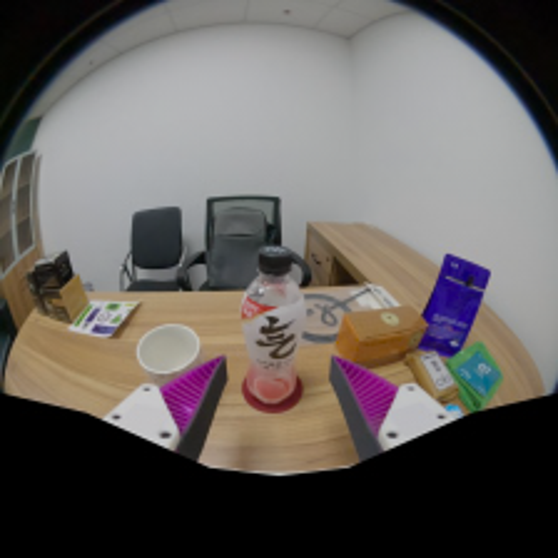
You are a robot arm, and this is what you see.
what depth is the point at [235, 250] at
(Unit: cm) 103.6 cm
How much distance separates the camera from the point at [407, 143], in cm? 85.3 cm
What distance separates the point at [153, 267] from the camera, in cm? 124.5 cm
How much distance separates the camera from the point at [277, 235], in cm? 116.0 cm
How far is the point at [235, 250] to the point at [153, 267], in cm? 64.4 cm
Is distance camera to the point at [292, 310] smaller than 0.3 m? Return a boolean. true
